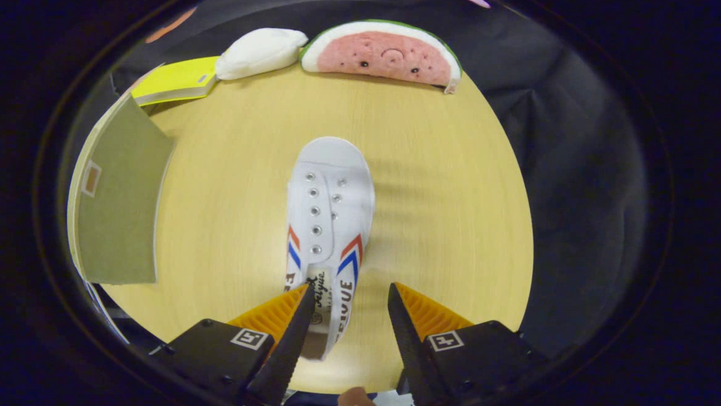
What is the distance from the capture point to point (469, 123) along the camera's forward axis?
11.33 inches

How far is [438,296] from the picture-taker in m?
0.179

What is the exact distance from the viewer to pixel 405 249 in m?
0.198

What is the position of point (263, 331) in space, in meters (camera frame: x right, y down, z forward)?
(-0.050, 0.077, 0.072)

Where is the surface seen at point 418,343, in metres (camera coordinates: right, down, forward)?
(0.029, 0.078, 0.068)

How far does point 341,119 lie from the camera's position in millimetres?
254

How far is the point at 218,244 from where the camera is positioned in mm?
171

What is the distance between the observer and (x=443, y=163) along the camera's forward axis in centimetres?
24.6

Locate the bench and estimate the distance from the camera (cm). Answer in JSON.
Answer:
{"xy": [436, 196], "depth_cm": 22.7}

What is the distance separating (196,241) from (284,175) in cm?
14.4

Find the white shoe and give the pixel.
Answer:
(329, 227)

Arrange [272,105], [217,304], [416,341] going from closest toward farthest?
[416,341] → [217,304] → [272,105]

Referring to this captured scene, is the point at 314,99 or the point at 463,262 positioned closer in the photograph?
the point at 463,262

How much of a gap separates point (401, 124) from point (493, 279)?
0.904 ft

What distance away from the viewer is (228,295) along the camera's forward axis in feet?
0.484

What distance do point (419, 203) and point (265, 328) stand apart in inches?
7.98

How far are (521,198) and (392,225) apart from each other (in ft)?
0.812

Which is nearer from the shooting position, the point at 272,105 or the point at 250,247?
the point at 250,247

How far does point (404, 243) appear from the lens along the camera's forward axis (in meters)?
0.201
